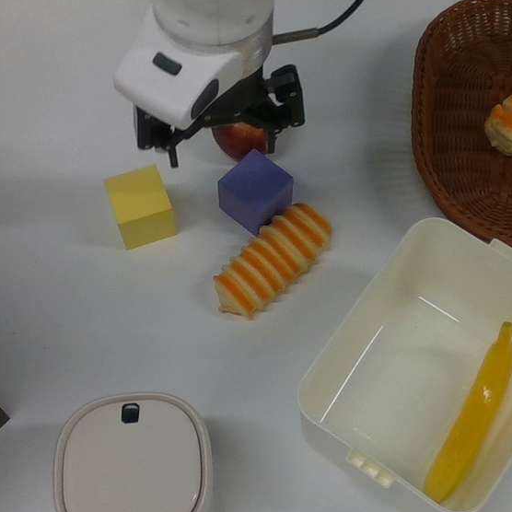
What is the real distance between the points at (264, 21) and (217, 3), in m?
0.055
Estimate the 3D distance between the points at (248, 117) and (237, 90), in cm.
7.2
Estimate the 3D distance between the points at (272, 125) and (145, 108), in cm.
17.6
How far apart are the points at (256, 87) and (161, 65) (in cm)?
10.0
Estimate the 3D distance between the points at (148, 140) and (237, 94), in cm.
11.5
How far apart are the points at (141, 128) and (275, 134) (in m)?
0.132
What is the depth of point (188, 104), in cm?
56.9
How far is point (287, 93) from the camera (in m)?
0.692
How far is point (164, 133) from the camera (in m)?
0.728
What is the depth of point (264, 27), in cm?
57.5
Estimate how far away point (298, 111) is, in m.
0.722
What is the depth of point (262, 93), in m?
0.688
